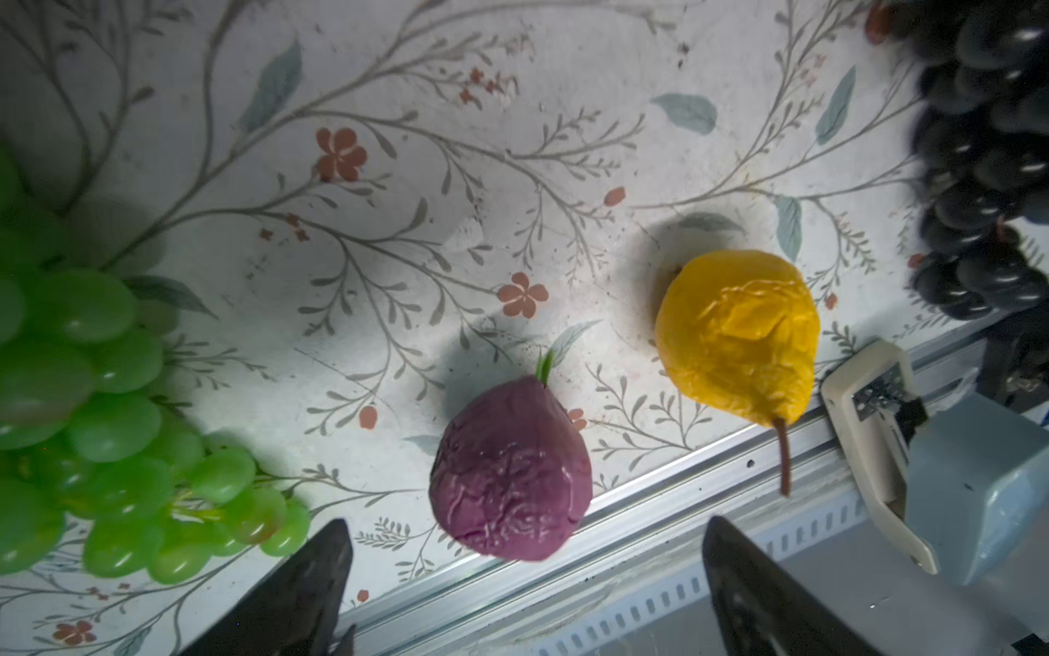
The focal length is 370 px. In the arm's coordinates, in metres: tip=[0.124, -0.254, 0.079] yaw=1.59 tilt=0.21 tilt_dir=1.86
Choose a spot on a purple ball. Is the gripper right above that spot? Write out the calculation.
Purple ball: at (511, 472)
Spot straight below the gripper: (509, 485)
Offset right in the picture ≈ 0.001 m
Offset up in the picture ≈ 0.002 m
Picture right, in the arm's axes = (cos(yaw), sin(yaw)) = (cos(1.59), sin(1.59)) = (-0.019, 1.000)
Picture up, in the arm's axes = (-sin(yaw), cos(yaw)) = (-1.000, -0.019)
Move = offset right * picture right + offset up * picture up = 0.001 * (-0.019, 1.000) + 0.002 * (-1.000, -0.019) = (-0.002, 0.001) m
Target = tip + move = (0.124, -0.254) + (-0.002, 0.001) = (0.122, -0.253) m
Distance to move = sqrt((-0.002)^2 + 0.001^2) = 0.002 m
Lined up (within 0.02 m)? 0.002 < 0.02, so yes
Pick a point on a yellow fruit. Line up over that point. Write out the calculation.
Yellow fruit: at (738, 335)
Spot straight below the gripper: (509, 485)
Offset right in the picture ≈ 0.075 m
Offset up in the picture ≈ 0.036 m
Picture right, in the arm's axes = (cos(yaw), sin(yaw)) = (cos(1.59), sin(1.59)) = (-0.019, 1.000)
Picture up, in the arm's axes = (-sin(yaw), cos(yaw)) = (-1.000, -0.019)
Move = offset right * picture right + offset up * picture up = 0.075 * (-0.019, 1.000) + 0.036 * (-1.000, -0.019) = (-0.037, 0.074) m
Target = tip + move = (0.124, -0.254) + (-0.037, 0.074) = (0.087, -0.180) m
Distance to move = sqrt((-0.037)^2 + 0.074^2) = 0.083 m
Lined up before moving (within 0.02 m)? 0.083 >= 0.02, so no
